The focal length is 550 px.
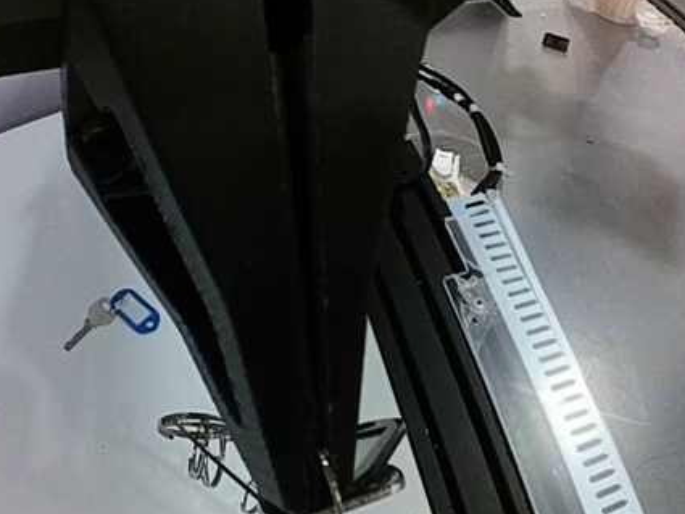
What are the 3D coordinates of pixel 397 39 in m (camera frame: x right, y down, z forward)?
(0.007, -0.028, 0.067)

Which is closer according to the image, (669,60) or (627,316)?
(627,316)

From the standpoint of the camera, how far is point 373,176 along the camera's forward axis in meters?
0.068

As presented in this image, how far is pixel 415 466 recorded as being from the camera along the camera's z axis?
0.316 meters

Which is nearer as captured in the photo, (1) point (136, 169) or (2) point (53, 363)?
(1) point (136, 169)

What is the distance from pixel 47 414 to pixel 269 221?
0.366 m

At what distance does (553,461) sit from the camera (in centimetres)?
30.9

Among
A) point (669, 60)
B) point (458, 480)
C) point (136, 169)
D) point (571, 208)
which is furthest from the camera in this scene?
point (669, 60)

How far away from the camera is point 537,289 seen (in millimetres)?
387

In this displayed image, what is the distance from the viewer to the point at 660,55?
0.575m

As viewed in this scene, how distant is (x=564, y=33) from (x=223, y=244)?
66.8 cm

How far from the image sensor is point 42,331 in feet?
1.276

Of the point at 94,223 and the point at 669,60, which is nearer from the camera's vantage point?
the point at 94,223

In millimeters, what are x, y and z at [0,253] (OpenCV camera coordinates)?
(-313, -8, 442)

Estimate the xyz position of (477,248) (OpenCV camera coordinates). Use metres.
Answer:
(0.102, -0.007, 0.411)

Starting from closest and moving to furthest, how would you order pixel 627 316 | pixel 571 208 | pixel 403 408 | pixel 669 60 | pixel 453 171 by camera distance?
pixel 403 408 → pixel 627 316 → pixel 571 208 → pixel 453 171 → pixel 669 60

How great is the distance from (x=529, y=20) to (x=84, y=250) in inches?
22.29

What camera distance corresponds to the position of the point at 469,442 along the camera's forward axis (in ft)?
1.067

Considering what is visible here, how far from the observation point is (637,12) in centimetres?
60.5

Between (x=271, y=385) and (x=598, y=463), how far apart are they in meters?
0.313

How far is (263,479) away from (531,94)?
531mm

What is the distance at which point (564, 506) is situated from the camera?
292 mm

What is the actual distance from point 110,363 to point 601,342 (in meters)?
0.351
